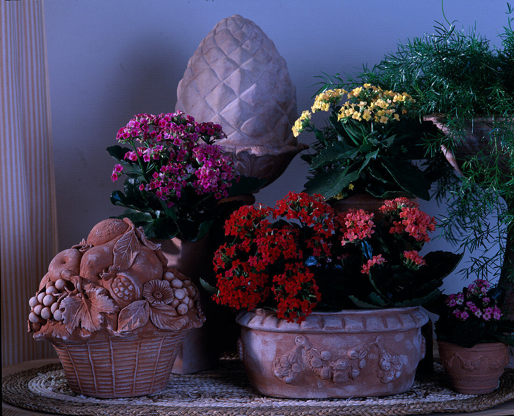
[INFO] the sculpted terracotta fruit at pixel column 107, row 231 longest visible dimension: 7.3 centimeters
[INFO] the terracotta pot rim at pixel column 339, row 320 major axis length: 30.1 centimeters
